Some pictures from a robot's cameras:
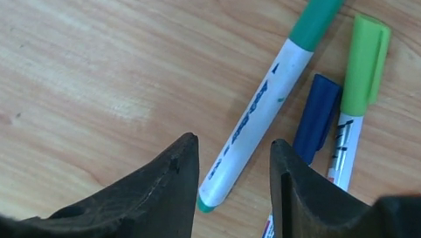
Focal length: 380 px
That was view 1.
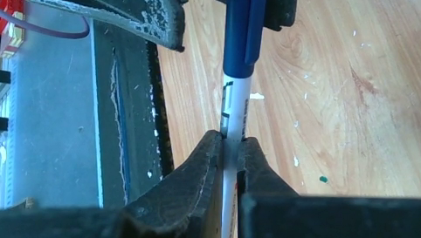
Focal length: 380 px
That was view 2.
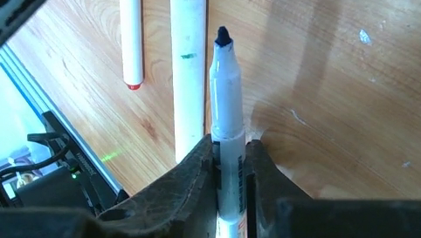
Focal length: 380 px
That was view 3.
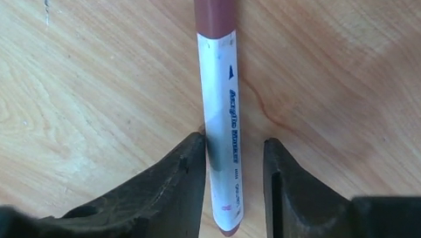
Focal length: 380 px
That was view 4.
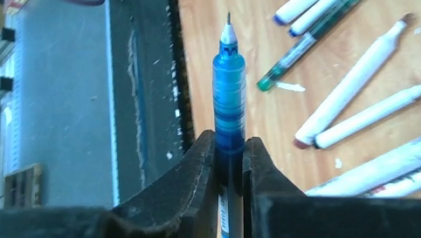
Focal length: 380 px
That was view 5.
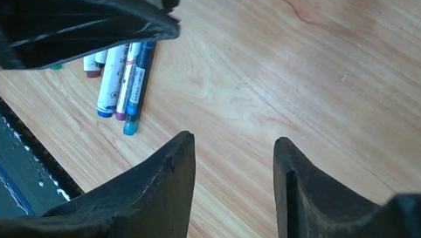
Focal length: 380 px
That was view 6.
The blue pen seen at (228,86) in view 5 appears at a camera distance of 10.9 centimetres.
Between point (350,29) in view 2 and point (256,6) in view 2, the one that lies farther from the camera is point (350,29) in view 2.
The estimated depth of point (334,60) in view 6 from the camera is 21.4 centimetres.
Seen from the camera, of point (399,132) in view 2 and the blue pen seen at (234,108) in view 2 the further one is point (399,132) in view 2.
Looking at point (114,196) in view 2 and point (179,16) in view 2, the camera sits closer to point (179,16) in view 2.
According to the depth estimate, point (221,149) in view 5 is 12.3 centimetres from the camera.
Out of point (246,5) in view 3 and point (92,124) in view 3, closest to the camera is point (246,5) in view 3.
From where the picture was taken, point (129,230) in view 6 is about 7.2 centimetres away.
